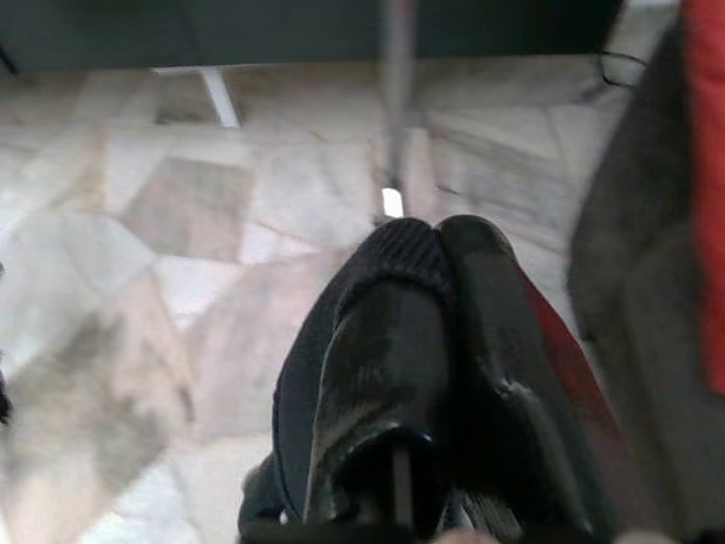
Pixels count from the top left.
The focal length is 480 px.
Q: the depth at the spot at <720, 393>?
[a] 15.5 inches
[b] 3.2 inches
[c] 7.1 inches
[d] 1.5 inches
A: a
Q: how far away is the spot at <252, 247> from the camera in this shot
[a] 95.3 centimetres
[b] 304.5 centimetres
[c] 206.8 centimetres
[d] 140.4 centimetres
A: a
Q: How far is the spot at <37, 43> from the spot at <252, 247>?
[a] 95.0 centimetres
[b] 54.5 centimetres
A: b
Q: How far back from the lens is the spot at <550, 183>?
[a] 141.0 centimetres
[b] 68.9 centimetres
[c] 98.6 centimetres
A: c
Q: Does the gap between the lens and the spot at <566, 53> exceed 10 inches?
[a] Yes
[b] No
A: a
